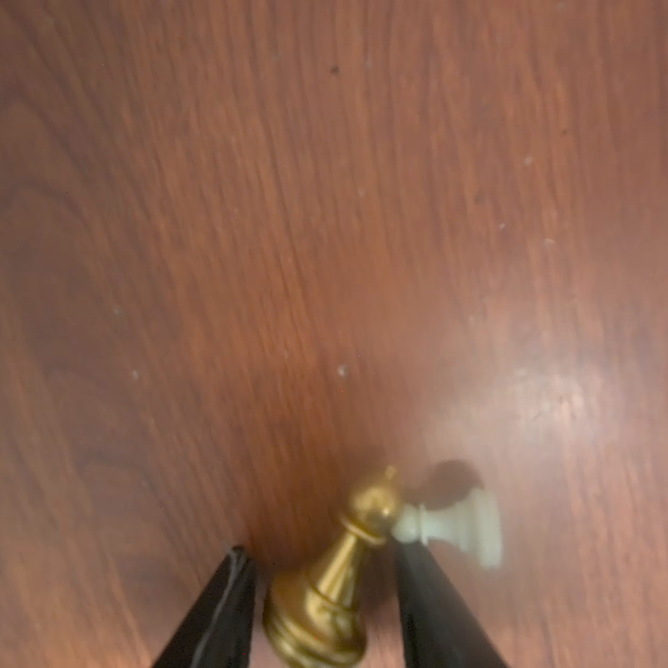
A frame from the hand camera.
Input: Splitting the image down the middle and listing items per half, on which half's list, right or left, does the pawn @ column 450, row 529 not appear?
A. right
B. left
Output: B
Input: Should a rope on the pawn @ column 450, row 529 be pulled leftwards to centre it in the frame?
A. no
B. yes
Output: B
